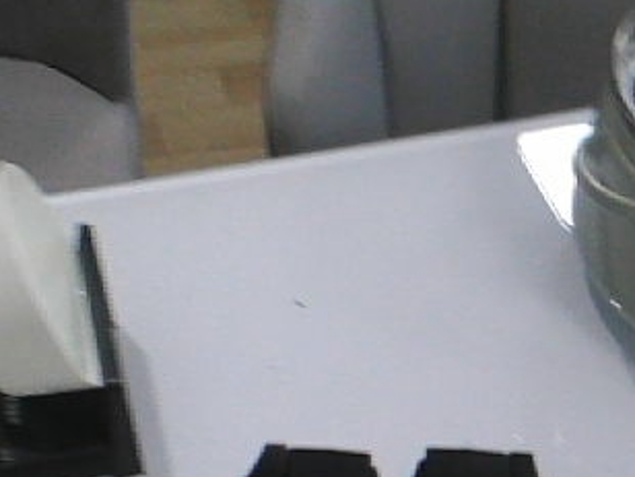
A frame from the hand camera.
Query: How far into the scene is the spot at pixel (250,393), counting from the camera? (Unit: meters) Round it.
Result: 0.60m.
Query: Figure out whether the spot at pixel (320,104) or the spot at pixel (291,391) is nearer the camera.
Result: The spot at pixel (291,391).
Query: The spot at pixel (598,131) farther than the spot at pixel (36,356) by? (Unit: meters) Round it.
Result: 0.09m.
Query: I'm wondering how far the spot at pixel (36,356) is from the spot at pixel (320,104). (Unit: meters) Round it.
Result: 0.38m.
